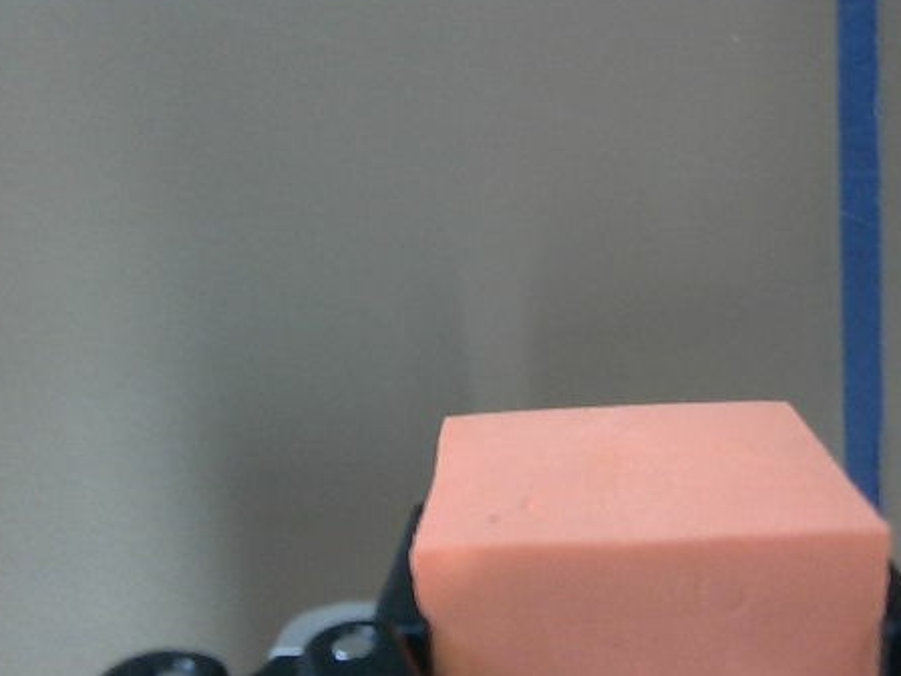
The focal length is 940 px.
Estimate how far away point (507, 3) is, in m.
0.219
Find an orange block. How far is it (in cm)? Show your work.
Pixel: (650, 580)
Opposite edges: (421, 606), (883, 606)
Size in the image = 883 - 421 = 462 px
Real size ≈ 5.7 cm
Depth = focal length * real size / size in the image = 940 * 5.7 / 462 = 11.6 cm
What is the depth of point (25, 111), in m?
0.219
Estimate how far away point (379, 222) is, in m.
0.224
